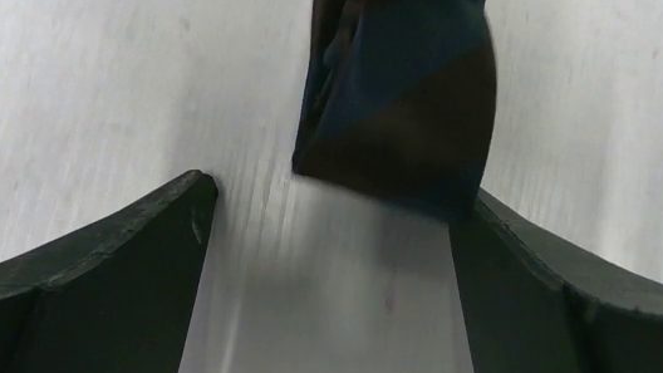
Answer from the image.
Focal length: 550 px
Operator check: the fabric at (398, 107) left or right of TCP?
right
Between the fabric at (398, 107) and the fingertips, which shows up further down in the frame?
the fingertips
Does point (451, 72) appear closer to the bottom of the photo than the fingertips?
no
